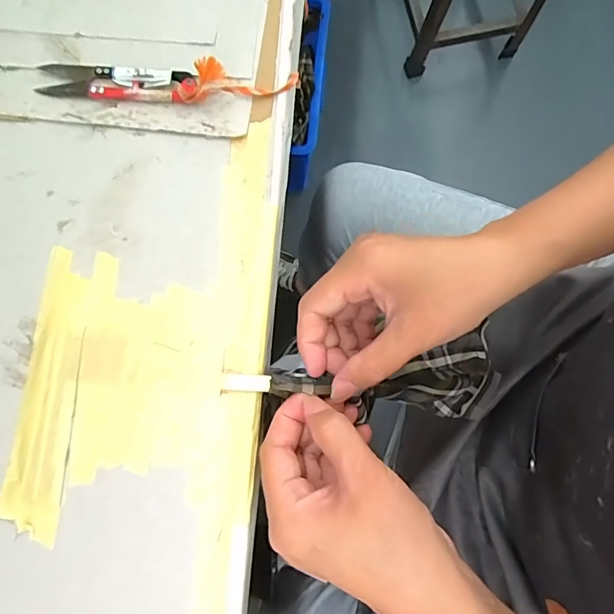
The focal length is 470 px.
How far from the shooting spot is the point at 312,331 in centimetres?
25.9

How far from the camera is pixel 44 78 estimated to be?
1.004 feet

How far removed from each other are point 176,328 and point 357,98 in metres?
1.02

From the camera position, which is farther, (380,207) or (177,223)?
(380,207)

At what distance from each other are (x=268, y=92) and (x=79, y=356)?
0.20 m

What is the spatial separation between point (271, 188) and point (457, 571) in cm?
22.9

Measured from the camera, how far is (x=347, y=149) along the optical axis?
116.3cm

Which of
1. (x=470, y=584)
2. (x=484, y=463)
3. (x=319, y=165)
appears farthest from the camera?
(x=319, y=165)

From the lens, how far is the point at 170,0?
1.049ft

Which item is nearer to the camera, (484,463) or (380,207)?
(484,463)

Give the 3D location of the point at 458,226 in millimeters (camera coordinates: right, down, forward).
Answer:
(164, -87, 502)

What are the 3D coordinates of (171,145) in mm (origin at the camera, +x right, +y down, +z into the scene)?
(-87, -103, 297)

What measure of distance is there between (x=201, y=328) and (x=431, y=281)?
5.34 inches

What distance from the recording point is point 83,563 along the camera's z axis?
0.25 metres

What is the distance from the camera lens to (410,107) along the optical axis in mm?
1164

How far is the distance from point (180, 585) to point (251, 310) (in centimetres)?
15.5

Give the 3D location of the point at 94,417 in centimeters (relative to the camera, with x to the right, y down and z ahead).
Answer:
(-12.2, 6.4, 26.8)

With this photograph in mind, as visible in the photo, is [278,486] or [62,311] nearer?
[278,486]

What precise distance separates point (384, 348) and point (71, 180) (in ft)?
0.73

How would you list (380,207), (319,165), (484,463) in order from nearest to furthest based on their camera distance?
1. (484,463)
2. (380,207)
3. (319,165)

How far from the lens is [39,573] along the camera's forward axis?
0.827ft

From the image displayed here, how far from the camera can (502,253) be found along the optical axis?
23.8 cm

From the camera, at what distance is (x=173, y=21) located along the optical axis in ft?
1.03
